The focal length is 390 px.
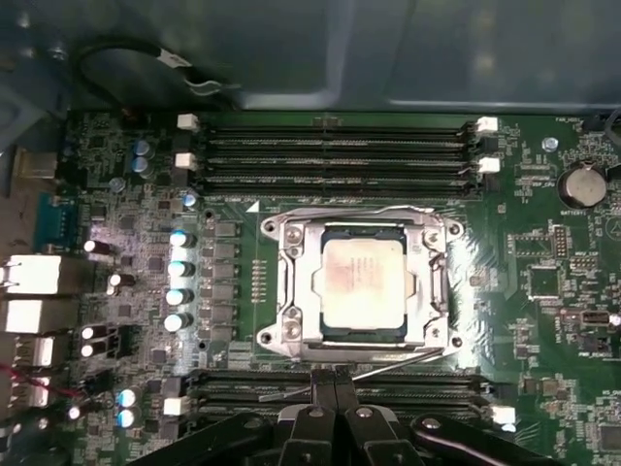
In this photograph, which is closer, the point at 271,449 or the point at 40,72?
the point at 271,449

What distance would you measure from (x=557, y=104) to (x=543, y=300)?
0.101 metres

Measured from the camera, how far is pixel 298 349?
7.46 inches

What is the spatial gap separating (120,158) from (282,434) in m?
0.166

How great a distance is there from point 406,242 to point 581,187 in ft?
0.309

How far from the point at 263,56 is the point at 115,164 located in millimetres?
100

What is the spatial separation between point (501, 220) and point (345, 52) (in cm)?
11.4

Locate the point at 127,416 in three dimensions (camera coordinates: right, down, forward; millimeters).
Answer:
(-85, 85, 180)

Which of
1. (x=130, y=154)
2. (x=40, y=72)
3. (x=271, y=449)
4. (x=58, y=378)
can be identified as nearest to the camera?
(x=271, y=449)

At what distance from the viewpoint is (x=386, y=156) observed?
0.652 ft

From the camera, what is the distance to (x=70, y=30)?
5.72 inches

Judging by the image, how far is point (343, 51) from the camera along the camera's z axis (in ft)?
0.520

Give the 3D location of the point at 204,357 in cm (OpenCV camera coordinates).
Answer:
(-5.2, 6.0, 19.1)

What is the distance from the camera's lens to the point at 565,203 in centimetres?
19.7

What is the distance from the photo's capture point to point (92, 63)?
0.160 metres

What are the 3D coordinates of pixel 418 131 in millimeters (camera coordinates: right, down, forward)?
(57, -55, 200)

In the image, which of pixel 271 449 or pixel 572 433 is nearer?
pixel 271 449

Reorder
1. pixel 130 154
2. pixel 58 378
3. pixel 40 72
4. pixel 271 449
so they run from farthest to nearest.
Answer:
pixel 130 154 → pixel 58 378 → pixel 40 72 → pixel 271 449

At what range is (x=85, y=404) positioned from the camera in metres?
0.183

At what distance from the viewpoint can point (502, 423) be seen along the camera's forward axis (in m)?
0.169

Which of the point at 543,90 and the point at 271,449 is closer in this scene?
the point at 271,449

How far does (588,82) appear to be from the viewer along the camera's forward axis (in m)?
0.176

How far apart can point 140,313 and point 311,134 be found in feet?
0.415
